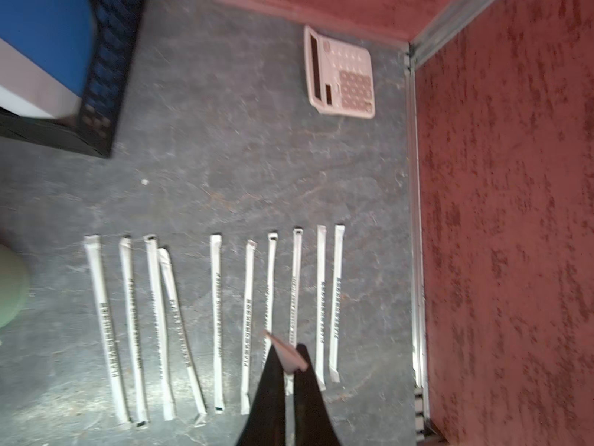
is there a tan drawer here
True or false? false
Could you estimate how far the spot at x=215, y=85 is from the camera? Say it as you would aloud. three hundred eighty-six millimetres
Checking: how far is the pinkish calculator from my camera right now? Say it as you would aloud. four hundred twenty-seven millimetres
What distance is the spot at x=321, y=332 from the camera at? Say it as you would aloud. four hundred nine millimetres
